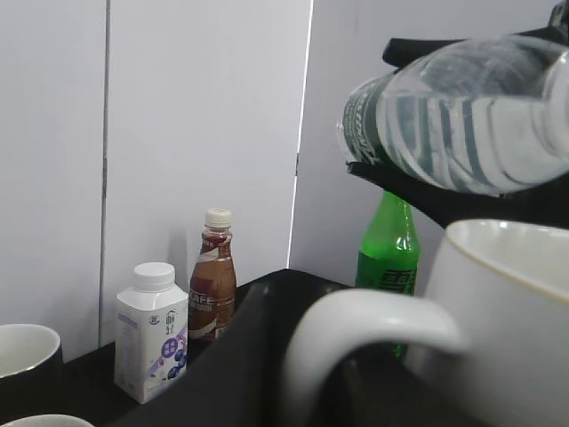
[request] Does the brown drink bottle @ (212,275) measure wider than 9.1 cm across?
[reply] no
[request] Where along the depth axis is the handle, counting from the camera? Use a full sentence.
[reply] From where the picture was taken, the handle is about 7.9 cm away.
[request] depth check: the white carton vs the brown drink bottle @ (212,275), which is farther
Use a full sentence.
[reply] Depth comparison of the white carton and the brown drink bottle @ (212,275): the farther is the brown drink bottle.
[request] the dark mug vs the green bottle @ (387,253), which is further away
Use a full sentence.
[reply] Between the green bottle @ (387,253) and the dark mug, the one that lies farther from the camera is the green bottle.
